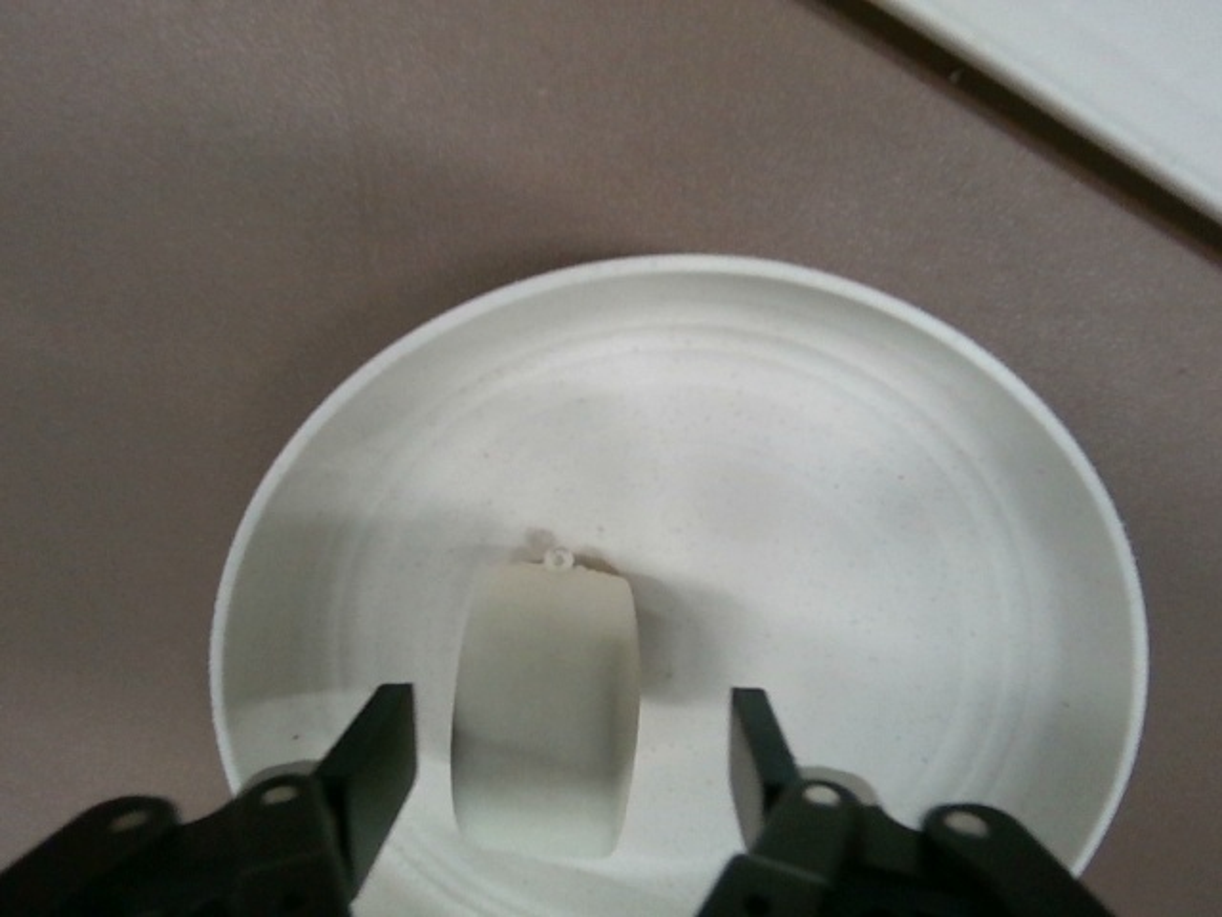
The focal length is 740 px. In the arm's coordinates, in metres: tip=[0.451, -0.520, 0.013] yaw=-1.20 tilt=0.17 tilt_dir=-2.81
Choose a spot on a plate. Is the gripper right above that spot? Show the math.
Plate: pixel (850, 524)
Spot straight below the gripper: (570, 746)
Offset right in the picture ≈ 0.063 m
Offset up in the picture ≈ 0.046 m
Picture right, in the arm's axes = (cos(yaw), sin(yaw)) = (cos(-1.20), sin(-1.20)) = (0.362, -0.932)
Picture up, in the arm's axes = (-sin(yaw), cos(yaw)) = (0.932, 0.362)
Move = offset right × picture right + offset up × picture up = 0.063 × (0.362, -0.932) + 0.046 × (0.932, 0.362) = (0.066, -0.042) m
Goal = tip + move = (0.451, -0.520) + (0.066, -0.042) = (0.517, -0.562) m
Length of the move = √(0.066² + (-0.042)²) = 0.078 m
Lined up (within 0.02 m)? 0.078 ≥ 0.02, so no
